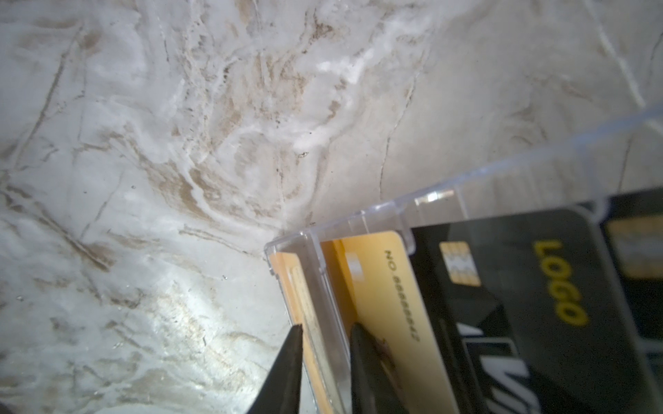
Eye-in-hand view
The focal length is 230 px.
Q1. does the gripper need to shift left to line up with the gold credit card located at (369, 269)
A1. No.

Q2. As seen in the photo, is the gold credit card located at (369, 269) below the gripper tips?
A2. No.

